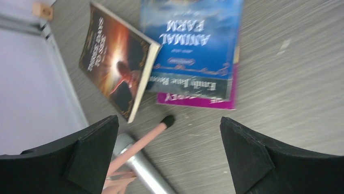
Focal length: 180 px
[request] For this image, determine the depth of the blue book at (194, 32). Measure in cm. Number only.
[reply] 24.1
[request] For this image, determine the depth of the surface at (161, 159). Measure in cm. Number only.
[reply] 35.3
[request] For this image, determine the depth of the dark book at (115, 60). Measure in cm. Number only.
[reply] 31.0
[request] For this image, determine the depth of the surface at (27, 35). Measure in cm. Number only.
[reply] 46.0
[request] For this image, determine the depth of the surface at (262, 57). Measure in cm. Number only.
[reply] 26.1
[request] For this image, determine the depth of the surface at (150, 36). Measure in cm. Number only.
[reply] 26.6
